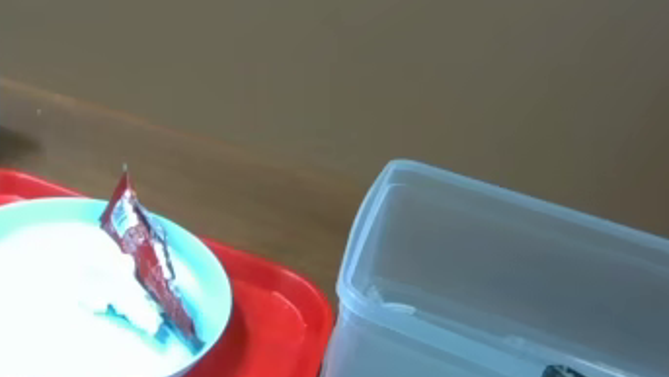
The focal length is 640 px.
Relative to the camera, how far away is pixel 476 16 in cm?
56.6

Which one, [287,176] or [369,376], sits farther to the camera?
[287,176]

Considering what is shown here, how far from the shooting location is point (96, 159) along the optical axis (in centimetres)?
54.7

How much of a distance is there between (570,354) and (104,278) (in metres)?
0.311

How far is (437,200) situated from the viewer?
43.0 centimetres

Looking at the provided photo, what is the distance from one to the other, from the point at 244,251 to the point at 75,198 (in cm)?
13.4

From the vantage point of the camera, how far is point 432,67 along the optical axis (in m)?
0.589

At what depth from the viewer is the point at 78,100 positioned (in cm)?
65.2

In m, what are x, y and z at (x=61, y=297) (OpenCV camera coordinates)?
(-0.166, 0.067, 0.367)

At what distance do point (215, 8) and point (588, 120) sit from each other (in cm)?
35.0

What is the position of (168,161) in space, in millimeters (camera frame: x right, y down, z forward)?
(-157, -26, 579)

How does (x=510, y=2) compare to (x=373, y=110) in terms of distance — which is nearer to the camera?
(x=510, y=2)

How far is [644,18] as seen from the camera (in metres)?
0.549

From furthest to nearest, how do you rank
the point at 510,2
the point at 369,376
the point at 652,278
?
the point at 510,2
the point at 652,278
the point at 369,376

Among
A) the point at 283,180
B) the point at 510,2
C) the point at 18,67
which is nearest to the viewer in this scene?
the point at 510,2

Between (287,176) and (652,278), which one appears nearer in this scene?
(652,278)

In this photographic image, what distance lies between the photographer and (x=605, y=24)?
555 millimetres

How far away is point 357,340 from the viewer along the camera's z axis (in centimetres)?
28.1

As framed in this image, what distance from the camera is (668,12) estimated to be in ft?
1.789

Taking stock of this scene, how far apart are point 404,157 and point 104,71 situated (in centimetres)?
32.3

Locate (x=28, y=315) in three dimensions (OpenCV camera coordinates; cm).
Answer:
(-17.7, 7.4, 34.5)

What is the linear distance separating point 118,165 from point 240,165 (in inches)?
4.74

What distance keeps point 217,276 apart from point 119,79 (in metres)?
0.332
